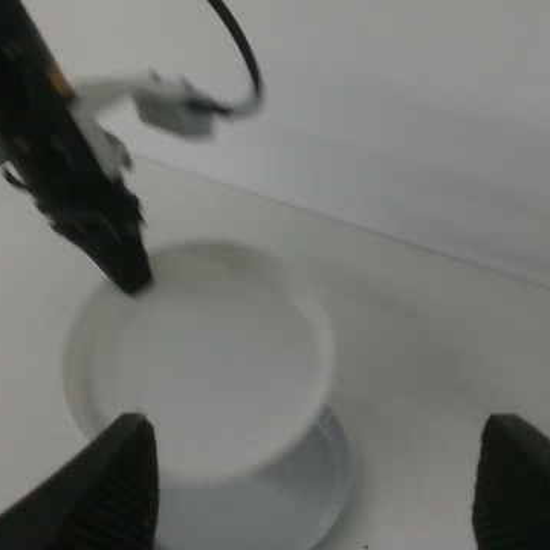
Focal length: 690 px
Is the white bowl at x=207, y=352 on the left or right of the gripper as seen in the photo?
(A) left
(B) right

(A) left

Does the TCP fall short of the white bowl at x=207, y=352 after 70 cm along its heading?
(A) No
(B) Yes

(A) No

